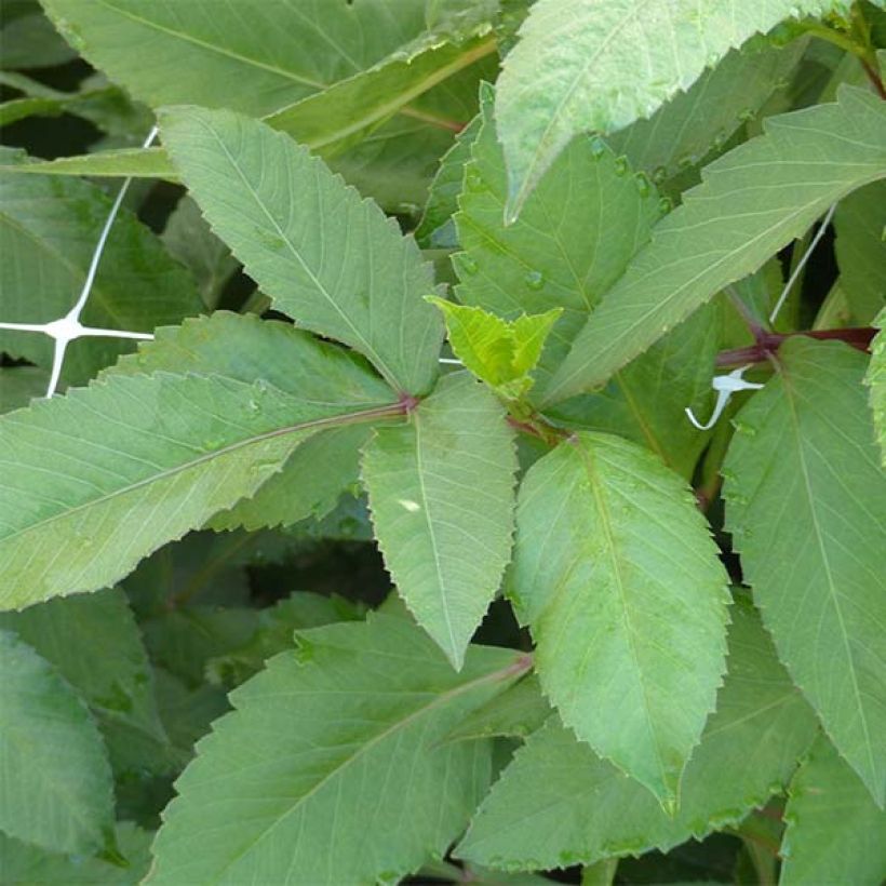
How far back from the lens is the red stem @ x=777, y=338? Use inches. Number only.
19.7
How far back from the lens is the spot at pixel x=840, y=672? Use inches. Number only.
18.2
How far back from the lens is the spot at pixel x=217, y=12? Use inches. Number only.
22.0
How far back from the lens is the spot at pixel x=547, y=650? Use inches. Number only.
17.6
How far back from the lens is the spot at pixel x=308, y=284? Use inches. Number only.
18.9
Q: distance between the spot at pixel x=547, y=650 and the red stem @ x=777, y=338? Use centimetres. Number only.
10.8
